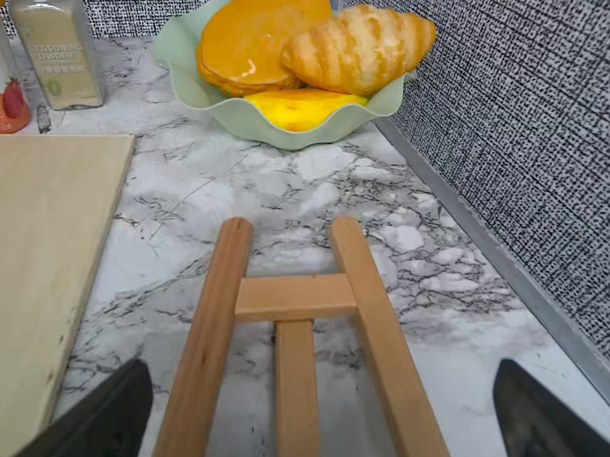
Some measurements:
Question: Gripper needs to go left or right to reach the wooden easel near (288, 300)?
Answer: left

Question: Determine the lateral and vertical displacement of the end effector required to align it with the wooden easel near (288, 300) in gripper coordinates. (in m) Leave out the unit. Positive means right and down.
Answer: -0.020, 0.050

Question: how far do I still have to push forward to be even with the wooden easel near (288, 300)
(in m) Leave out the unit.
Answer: 0.081

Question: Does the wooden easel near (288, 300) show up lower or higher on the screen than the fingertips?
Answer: higher

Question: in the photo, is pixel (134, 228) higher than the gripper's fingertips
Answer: yes

